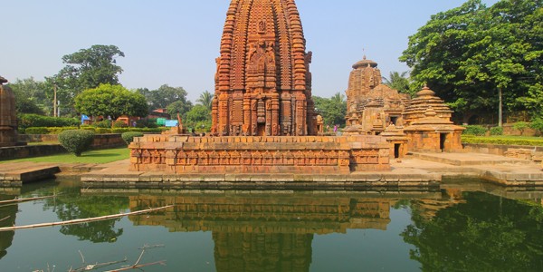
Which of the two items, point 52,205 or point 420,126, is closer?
point 52,205

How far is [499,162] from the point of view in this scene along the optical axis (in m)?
12.0

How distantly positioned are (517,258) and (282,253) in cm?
363

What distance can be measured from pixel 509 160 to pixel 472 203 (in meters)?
6.67

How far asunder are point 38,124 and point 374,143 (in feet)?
83.7

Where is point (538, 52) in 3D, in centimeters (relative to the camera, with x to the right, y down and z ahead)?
(2082, -652, 2231)

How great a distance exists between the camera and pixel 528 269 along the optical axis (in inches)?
163

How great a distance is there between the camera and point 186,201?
7.50m

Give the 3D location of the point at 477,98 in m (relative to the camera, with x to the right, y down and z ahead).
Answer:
(17.34, -3.16, 24.14)

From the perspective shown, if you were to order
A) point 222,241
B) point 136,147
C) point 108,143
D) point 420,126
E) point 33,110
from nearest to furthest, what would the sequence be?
point 222,241, point 136,147, point 420,126, point 108,143, point 33,110

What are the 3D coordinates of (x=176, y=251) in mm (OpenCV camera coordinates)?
(-1575, 1922, 4773)

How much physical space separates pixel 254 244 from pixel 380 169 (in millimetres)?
6283

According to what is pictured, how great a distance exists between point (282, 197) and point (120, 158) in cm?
936

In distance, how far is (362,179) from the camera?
895 centimetres

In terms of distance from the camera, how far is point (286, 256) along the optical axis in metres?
4.64

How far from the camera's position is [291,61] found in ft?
38.5

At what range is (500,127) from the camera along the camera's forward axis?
21703 mm

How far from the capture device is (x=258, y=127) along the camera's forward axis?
11.5m

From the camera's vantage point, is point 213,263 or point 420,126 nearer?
point 213,263

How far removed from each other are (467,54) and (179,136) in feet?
83.0

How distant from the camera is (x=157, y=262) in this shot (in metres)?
4.36

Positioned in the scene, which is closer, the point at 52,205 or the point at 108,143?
the point at 52,205

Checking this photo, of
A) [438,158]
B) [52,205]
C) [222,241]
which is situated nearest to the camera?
[222,241]
